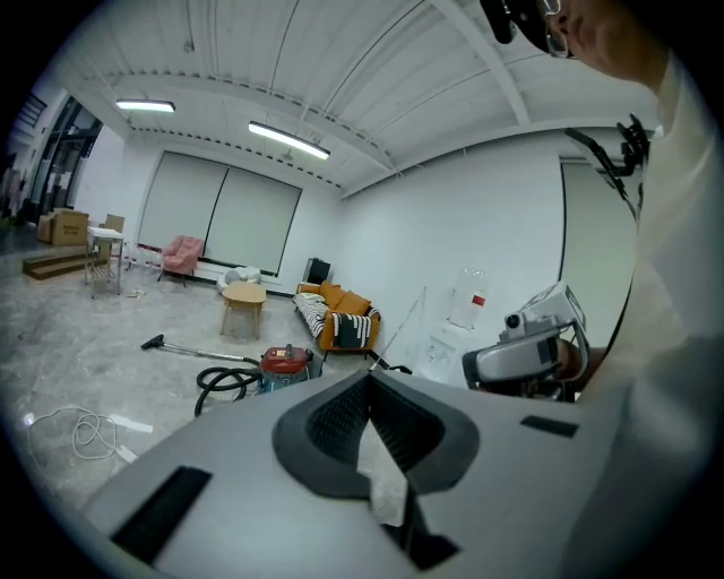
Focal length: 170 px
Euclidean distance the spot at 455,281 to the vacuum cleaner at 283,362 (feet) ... 5.0
